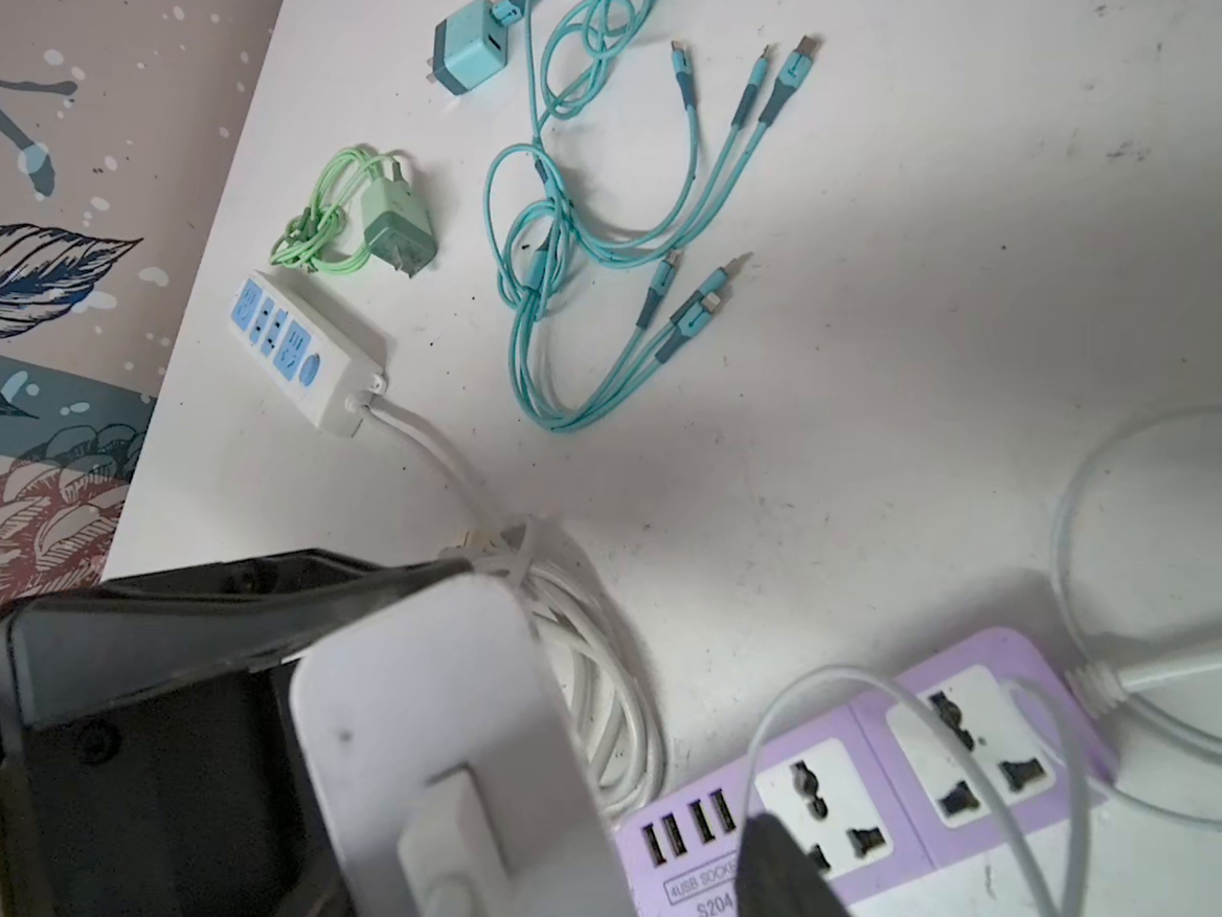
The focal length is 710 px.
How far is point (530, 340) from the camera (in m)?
0.40
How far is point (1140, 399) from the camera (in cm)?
22.6
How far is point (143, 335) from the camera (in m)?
0.73
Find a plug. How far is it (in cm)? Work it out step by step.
Position in the image: (462, 752)
Opposite edges: (345, 879), (594, 796)
Size in pixels = √((594 − 345)² + (879 − 796)²) = 262 px
Real size ≈ 2.9 cm
Distance = focal length × real size ÷ size in pixels = 710 × 2.9 ÷ 262 = 7.9 cm
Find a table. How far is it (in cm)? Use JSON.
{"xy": [973, 263], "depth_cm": 26.5}
